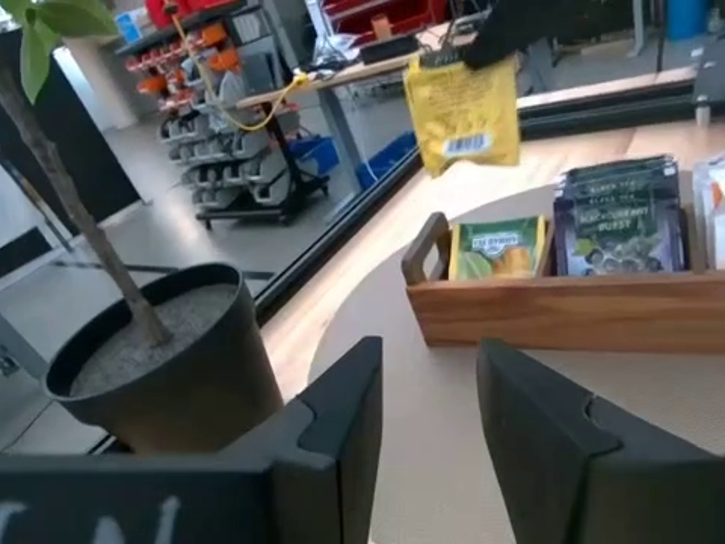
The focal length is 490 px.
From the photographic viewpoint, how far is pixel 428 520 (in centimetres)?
22.4

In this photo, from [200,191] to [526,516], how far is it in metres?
3.54

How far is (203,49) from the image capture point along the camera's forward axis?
255.6cm

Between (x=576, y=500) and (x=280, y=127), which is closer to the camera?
(x=576, y=500)

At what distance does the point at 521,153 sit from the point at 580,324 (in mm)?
339

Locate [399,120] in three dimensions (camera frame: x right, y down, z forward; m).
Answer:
(0.277, -1.121, 3.614)

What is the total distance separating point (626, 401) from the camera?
0.778 ft

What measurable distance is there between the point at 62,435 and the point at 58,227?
2.69 m

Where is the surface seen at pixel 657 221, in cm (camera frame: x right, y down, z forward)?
(16.4, -2.8, 26.2)

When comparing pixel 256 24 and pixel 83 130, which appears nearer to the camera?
pixel 256 24

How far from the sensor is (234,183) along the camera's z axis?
3052 millimetres

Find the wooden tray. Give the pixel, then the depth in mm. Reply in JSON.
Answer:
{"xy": [626, 309], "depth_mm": 247}

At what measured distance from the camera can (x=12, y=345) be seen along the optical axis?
2.18m

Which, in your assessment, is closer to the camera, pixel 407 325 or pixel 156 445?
pixel 156 445

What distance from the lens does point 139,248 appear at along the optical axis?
3.71 m

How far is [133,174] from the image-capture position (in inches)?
174.33

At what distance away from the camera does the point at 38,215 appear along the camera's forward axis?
4.01 metres

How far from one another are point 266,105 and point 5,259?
2425mm
